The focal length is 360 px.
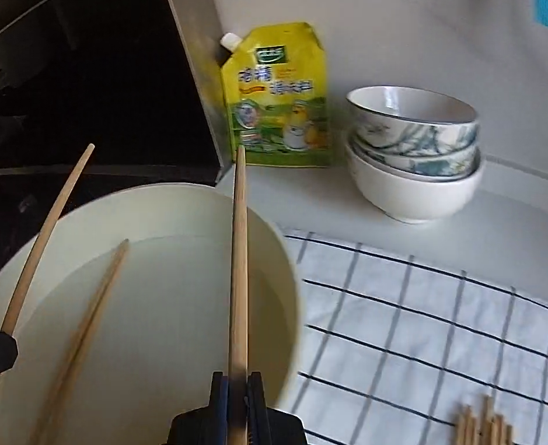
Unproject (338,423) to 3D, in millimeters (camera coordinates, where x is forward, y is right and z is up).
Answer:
(209, 47, -130)

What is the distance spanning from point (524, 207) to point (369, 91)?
222 millimetres

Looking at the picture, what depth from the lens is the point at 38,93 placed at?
45.2cm

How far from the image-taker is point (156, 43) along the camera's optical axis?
13.30 inches

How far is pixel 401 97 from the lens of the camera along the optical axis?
32.8 centimetres

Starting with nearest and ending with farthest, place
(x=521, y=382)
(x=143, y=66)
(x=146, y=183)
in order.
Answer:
(x=521, y=382), (x=143, y=66), (x=146, y=183)

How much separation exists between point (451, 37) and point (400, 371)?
12.42 inches

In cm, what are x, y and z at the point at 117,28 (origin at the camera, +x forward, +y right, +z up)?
(33.5, -16.3, 22.9)

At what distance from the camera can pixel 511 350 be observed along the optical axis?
224 mm

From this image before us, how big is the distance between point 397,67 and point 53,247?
39.2 cm

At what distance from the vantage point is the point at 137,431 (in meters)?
0.194

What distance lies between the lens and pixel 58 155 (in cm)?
54.5

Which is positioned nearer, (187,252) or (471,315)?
(471,315)

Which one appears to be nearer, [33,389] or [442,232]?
[33,389]

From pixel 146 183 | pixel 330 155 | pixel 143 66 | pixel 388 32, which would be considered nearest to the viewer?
pixel 388 32

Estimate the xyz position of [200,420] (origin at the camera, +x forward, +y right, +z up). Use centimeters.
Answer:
(8.3, -1.9, -5.2)

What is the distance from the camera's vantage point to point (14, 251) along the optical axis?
1.058 ft

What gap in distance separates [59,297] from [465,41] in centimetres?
47.4

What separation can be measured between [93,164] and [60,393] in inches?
15.92

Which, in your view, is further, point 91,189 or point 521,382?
point 91,189

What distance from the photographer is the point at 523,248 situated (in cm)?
30.6

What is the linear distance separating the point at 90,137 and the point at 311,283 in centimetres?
40.4

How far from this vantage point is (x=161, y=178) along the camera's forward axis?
46.8 cm
